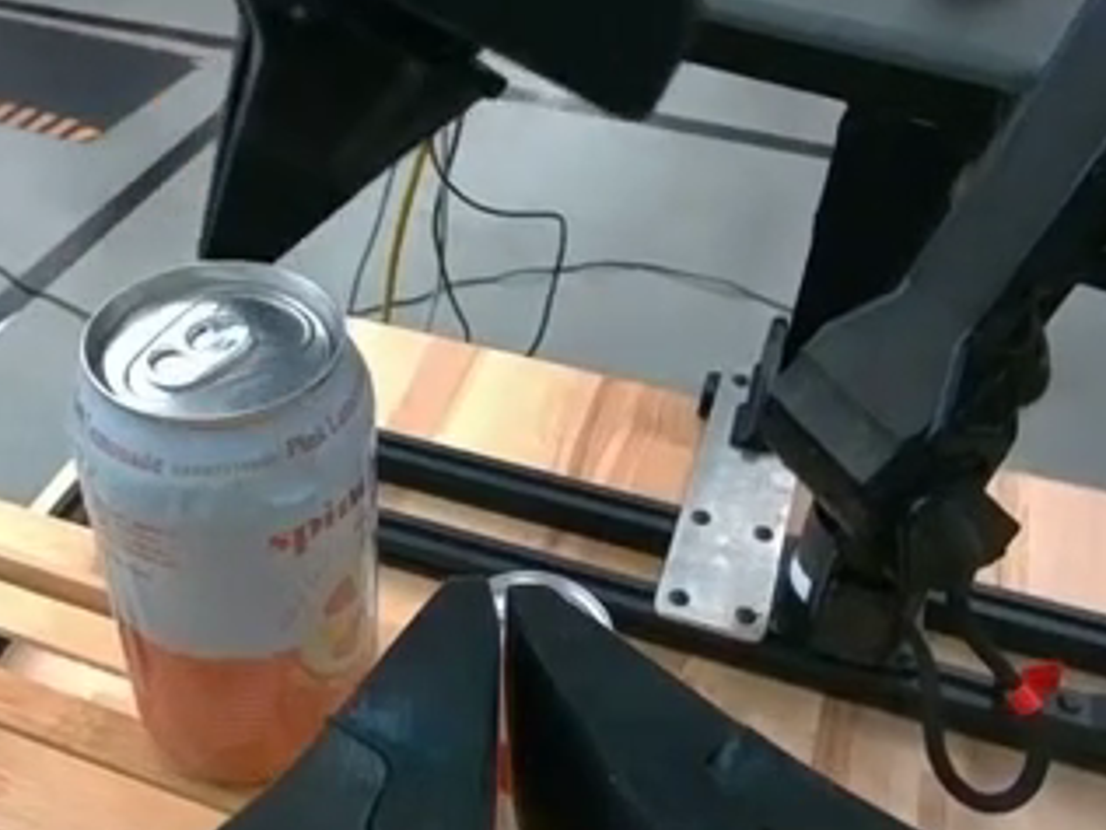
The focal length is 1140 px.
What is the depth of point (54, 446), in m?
1.886
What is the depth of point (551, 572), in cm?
54.6
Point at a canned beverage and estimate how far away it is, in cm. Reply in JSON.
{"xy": [225, 404], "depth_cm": 22.3}
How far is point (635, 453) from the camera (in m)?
0.622
